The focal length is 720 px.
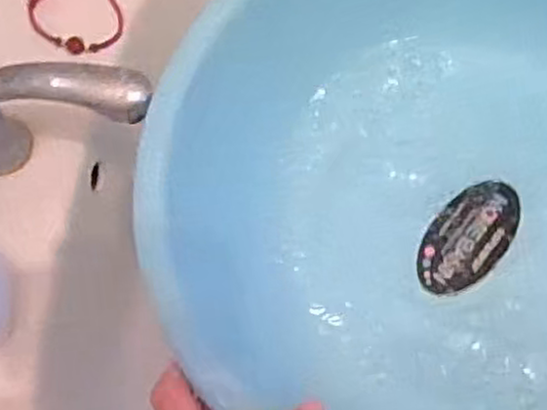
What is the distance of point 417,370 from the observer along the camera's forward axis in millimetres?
387

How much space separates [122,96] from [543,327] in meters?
0.265

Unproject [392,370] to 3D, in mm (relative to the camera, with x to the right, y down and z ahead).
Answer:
(66, 92, 387)

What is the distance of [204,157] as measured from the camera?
1.487ft

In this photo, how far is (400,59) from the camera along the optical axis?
1.540 ft

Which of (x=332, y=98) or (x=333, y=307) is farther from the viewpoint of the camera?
(x=332, y=98)

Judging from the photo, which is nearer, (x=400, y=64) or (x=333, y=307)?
(x=333, y=307)

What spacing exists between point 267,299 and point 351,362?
60 mm

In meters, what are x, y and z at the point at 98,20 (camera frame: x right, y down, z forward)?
(-0.120, -0.125, 0.519)

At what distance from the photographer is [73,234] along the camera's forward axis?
48.6 cm

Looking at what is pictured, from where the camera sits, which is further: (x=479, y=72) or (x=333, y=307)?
(x=479, y=72)

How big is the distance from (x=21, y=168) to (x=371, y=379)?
0.888 feet

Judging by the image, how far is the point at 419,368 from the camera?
1.270 feet

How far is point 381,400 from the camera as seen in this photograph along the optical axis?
373 mm

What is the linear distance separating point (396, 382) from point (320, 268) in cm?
8.9

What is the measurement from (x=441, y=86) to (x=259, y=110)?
0.390 ft

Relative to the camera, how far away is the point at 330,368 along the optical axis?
38.4 cm

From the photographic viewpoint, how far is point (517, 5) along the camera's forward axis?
17.35 inches

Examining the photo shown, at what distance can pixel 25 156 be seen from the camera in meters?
0.489

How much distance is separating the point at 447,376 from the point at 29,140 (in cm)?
31.0

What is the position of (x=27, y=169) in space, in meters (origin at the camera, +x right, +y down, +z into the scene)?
(-0.161, -0.022, 0.489)
